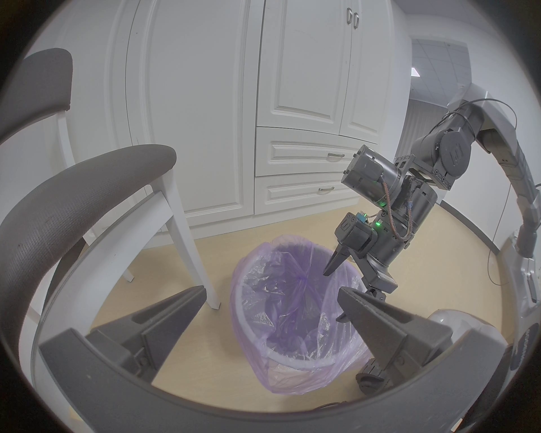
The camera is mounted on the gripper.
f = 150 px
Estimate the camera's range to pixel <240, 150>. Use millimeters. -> 471 mm
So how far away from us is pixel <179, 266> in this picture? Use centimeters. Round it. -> 49 cm
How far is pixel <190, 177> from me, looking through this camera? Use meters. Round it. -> 0.45 m
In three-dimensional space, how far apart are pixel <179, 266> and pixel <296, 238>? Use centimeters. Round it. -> 47 cm
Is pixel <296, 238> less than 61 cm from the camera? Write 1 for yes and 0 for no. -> 1
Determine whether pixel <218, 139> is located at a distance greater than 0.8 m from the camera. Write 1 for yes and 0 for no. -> 0
